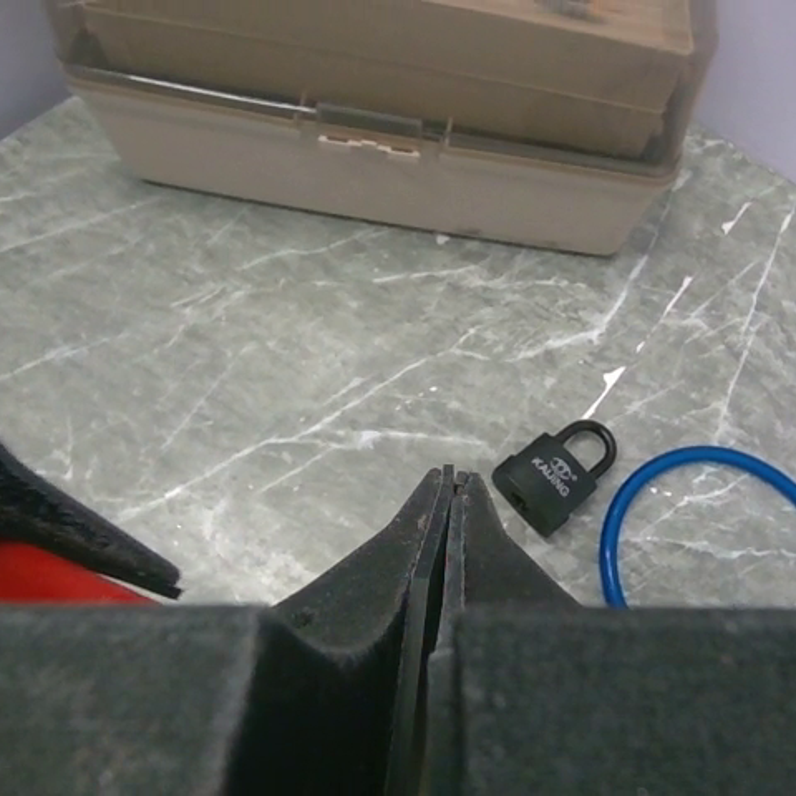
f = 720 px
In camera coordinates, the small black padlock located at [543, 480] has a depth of 47.8 cm.
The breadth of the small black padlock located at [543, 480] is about 5.1 cm.
